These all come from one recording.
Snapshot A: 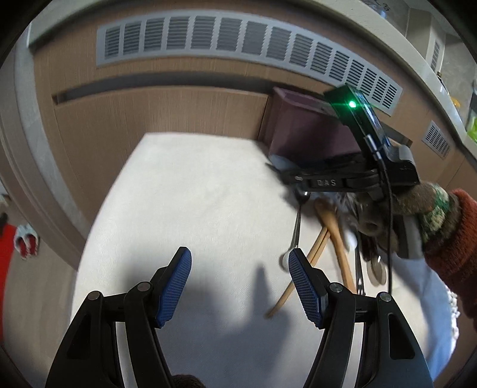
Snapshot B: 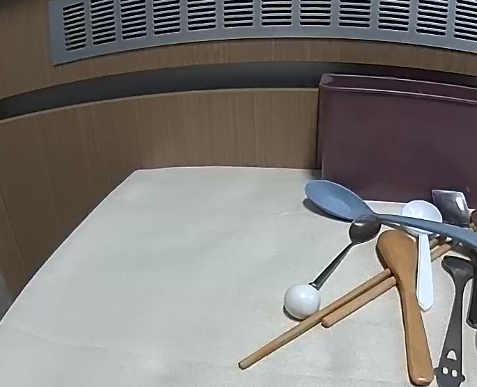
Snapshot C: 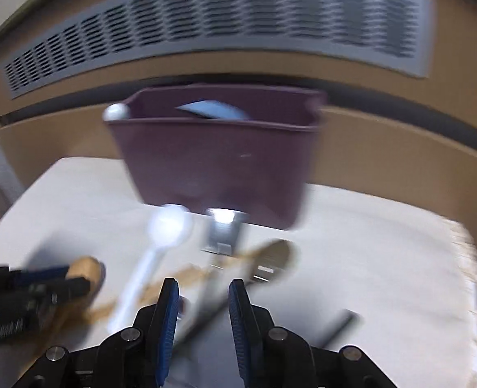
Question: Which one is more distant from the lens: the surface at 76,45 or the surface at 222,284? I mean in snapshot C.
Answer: the surface at 76,45

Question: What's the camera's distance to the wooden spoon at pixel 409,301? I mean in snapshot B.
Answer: 9.7 inches

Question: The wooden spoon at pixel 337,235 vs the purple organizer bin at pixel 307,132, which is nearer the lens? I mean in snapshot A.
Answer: the wooden spoon

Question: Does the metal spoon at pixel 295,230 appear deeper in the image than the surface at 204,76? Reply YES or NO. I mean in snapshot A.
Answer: NO

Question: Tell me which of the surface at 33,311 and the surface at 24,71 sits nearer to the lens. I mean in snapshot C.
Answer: the surface at 33,311

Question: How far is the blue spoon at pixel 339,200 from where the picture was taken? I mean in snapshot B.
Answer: 14.2 inches

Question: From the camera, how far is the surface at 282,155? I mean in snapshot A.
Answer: 10.7 inches

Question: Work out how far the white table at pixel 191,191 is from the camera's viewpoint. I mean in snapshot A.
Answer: 8.5 inches

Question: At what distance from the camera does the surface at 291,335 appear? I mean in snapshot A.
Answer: 5.0 inches

